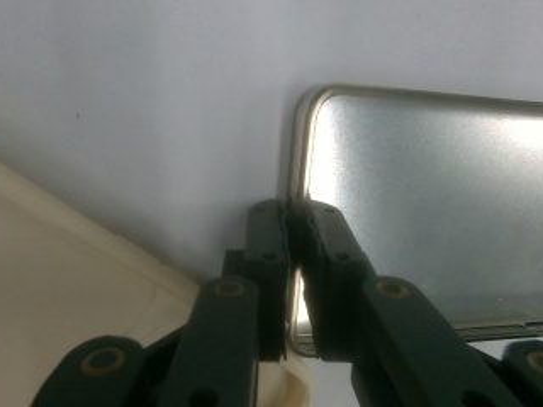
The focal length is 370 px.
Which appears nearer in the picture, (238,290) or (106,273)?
(238,290)

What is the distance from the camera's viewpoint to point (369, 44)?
0.343ft

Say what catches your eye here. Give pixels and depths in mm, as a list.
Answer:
- grey phone case (442, 204): 127 mm

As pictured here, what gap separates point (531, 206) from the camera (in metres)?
0.137

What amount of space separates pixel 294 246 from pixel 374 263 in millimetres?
30

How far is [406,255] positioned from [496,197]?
0.149 ft

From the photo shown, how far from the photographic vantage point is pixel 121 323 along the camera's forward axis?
0.104m

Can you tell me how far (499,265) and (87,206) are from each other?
0.472 ft

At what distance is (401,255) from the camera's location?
0.113 meters

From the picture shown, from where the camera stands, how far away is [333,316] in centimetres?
7.3

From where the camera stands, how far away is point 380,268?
111 mm

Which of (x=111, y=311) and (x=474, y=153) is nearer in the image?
(x=111, y=311)

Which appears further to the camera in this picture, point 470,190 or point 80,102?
point 470,190

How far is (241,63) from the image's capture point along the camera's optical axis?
9.6 cm

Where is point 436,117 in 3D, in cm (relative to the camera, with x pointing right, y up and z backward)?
(5.2, 2.7, -11.7)

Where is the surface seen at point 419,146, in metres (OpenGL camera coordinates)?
(0.047, 0.018, -0.119)

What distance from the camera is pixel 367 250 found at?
10.6 cm

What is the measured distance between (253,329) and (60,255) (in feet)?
0.214
